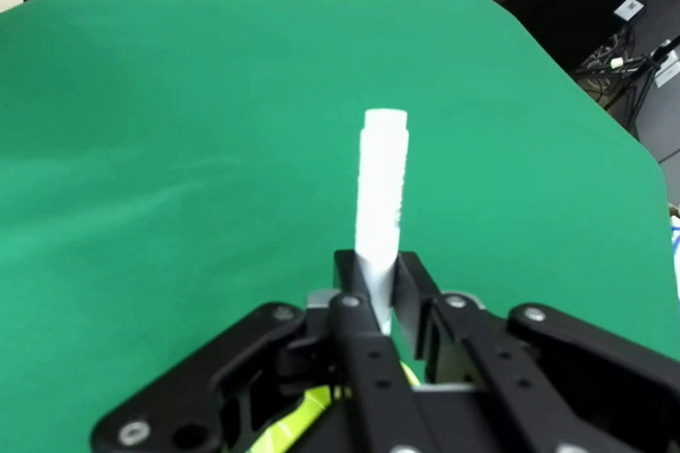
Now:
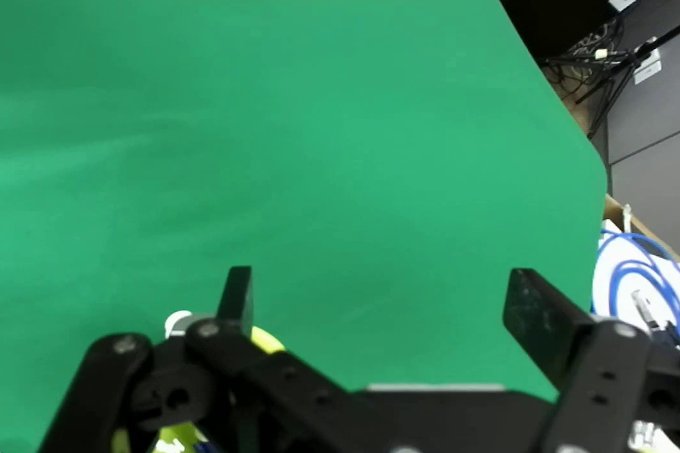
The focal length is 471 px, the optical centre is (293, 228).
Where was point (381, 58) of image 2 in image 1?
[413, 84]
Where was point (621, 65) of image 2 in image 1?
[639, 70]
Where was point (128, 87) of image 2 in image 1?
[179, 137]
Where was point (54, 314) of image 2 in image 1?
[135, 365]
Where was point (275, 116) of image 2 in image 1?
[320, 149]
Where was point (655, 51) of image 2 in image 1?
[671, 52]
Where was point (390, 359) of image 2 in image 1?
hidden
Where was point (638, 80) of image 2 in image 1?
[660, 83]
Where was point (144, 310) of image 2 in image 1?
hidden
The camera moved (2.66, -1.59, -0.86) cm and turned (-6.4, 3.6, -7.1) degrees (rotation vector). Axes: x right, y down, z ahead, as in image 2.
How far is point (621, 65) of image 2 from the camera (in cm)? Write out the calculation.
Match in image 1: (639, 70)
Lens distortion: small
Corrected for the turn = (639, 70) rotated by (6.4, -3.6, 7.1) degrees = (627, 61)
Disparity in x = 627 − 621 = 6 px, too small to triangulate
Depth ≈ 249.6 cm
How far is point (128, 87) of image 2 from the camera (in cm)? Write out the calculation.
Match in image 1: (179, 137)
Lens distortion: small
Corrected for the turn = (179, 137) rotated by (6.4, -3.6, 7.1) degrees = (159, 63)
Disparity in x = 159 − 128 = 31 px
Pixels from centre = 159 − 293 = -134 px
Depth = (focal length × move right − pixels from centre × move ahead) ÷ disparity = (471 × 2.66 − (-134) × (-0.86)) ÷ 31 = (1252.86 − 115.24) ÷ 31 = 1137.62 ÷ 31 = 36.7 cm
